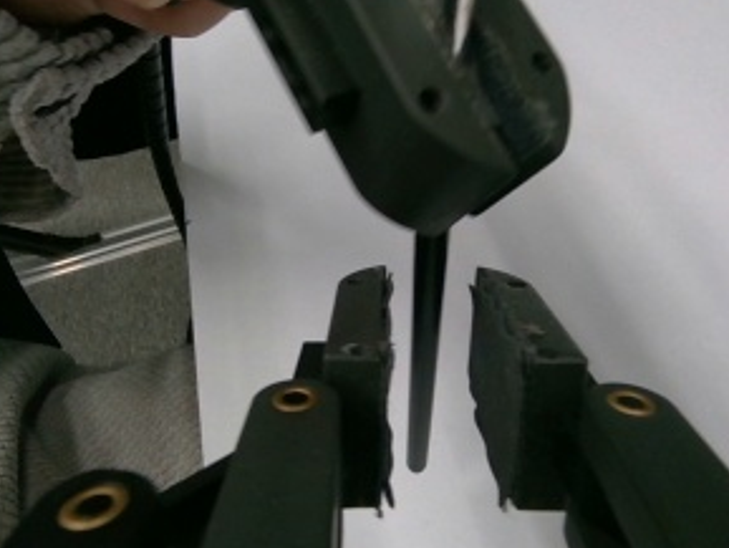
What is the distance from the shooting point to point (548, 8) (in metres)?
0.33

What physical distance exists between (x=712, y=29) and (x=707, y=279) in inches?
6.68

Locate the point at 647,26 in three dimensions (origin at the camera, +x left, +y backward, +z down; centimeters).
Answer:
(-16.0, -30.5, -14.0)

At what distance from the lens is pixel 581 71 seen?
0.964 feet

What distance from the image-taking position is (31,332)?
450mm

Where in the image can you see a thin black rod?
[422, 347]

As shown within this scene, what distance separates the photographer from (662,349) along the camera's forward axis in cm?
19.7

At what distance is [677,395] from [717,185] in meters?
0.10

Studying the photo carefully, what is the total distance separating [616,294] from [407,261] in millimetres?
87

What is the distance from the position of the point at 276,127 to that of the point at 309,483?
0.28m

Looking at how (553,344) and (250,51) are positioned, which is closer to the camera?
(553,344)

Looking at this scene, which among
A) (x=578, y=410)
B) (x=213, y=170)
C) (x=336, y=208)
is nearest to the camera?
(x=578, y=410)

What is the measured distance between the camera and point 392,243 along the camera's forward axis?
0.25 metres

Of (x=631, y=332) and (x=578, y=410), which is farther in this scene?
(x=631, y=332)

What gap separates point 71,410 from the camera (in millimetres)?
336

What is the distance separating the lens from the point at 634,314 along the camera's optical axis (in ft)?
0.68

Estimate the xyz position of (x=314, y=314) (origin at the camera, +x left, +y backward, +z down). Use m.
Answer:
(0.022, -0.237, 0.017)

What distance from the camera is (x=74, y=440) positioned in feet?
1.04
